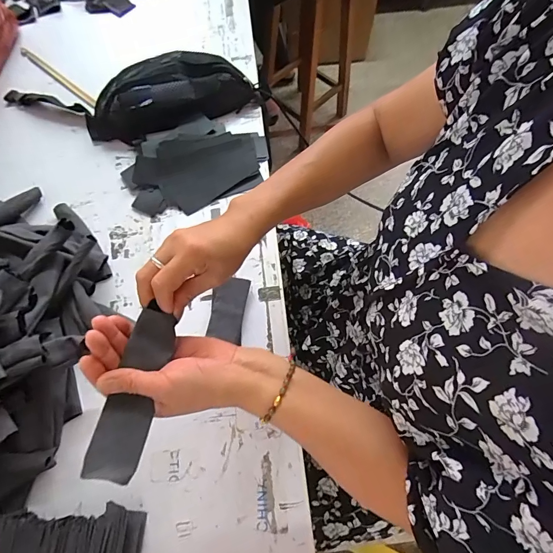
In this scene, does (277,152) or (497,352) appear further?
(277,152)

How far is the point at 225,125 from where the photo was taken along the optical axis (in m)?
0.672

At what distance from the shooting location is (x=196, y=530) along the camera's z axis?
0.433 m

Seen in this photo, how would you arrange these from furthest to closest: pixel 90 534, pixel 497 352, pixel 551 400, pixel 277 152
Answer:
pixel 277 152, pixel 90 534, pixel 497 352, pixel 551 400

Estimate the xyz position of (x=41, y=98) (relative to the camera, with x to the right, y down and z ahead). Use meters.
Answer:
(-0.447, -0.339, 0.701)

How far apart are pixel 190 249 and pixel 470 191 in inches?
8.93

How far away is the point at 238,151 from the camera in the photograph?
0.627 metres

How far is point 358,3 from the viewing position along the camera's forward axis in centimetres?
152.2

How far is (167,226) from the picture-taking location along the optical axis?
60.2cm

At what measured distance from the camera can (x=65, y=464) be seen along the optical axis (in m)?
0.463

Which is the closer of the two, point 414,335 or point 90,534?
point 414,335

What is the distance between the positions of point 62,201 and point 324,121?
1.444 meters

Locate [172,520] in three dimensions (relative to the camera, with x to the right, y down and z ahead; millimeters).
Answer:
(-124, 289, 438)

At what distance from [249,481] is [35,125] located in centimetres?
72.8

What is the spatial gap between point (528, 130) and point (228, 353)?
0.285m

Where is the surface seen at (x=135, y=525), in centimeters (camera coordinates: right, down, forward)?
(-16.6, 29.1, 43.2)

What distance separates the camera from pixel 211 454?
0.466 m

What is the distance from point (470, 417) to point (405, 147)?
324 mm

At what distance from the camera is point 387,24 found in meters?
1.753

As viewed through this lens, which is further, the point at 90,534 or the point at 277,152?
the point at 277,152

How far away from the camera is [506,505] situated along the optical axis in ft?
0.704

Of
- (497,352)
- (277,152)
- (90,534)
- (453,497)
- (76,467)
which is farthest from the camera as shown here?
(277,152)

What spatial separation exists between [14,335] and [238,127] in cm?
48.5
